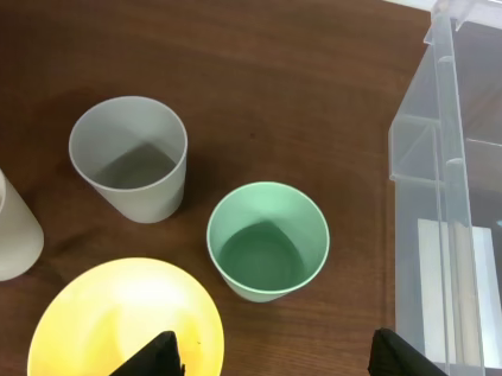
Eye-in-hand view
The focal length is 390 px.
If the yellow bowl located at (134, 298) were pushed a little toward the left edge of the frame, would it get farther from the centre?
=> Yes
To set a sponge in the opposite half of the image from the part of the yellow bowl located at (134, 298), should the robot put it in the right or left half?
=> Right
